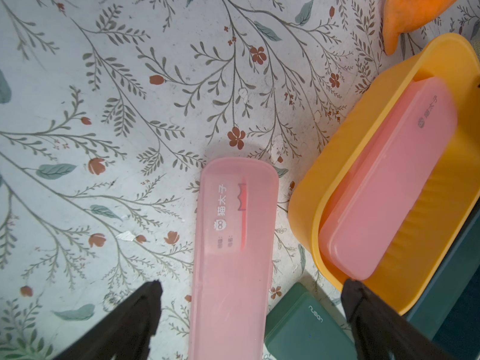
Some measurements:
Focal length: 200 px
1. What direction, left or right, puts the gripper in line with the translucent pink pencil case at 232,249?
I'm going with left.
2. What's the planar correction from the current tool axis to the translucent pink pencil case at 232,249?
Move the gripper 0.9 in left and 1.9 in down.
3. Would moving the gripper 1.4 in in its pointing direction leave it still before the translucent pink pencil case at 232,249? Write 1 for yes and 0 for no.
1
